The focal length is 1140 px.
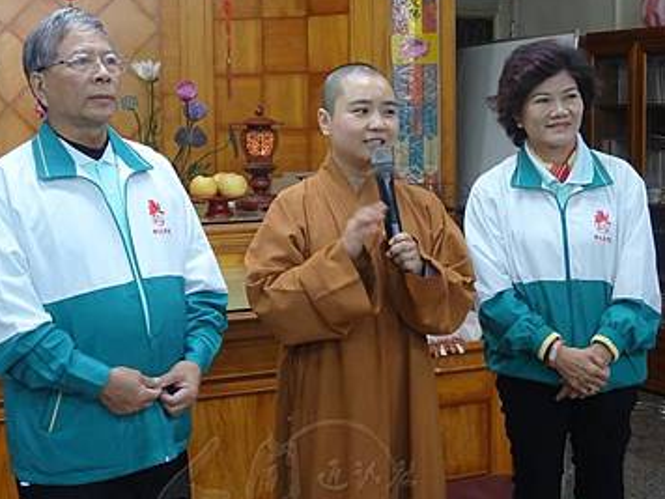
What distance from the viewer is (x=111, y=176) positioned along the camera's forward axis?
1995 mm

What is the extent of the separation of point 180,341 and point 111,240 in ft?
0.77

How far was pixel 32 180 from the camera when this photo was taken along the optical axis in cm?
192

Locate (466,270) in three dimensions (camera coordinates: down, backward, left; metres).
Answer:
(0.04, -2.30, -0.27)

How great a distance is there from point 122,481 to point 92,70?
0.71m

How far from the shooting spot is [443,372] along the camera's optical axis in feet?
10.2

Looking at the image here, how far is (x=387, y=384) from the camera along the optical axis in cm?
221

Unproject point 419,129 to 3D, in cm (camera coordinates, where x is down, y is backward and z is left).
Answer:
(-56, -532, -41)

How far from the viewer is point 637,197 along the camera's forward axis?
8.22 feet

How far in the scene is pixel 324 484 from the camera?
7.14 ft

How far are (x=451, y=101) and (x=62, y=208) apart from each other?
3759mm

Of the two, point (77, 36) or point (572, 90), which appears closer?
point (77, 36)

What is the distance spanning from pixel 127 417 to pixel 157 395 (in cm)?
6

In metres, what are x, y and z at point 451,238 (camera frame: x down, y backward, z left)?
(-0.02, -2.30, -0.24)

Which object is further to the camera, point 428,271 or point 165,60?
point 165,60

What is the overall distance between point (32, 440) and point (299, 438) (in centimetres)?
53

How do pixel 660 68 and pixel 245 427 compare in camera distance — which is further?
pixel 660 68

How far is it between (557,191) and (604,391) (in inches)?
17.0

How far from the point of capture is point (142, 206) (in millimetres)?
2012

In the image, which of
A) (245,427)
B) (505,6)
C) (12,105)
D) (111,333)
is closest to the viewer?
(111,333)

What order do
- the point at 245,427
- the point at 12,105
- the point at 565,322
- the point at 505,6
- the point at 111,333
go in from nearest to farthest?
1. the point at 111,333
2. the point at 565,322
3. the point at 245,427
4. the point at 12,105
5. the point at 505,6

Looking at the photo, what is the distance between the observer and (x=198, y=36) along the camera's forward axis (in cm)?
569

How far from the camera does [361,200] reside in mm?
2229
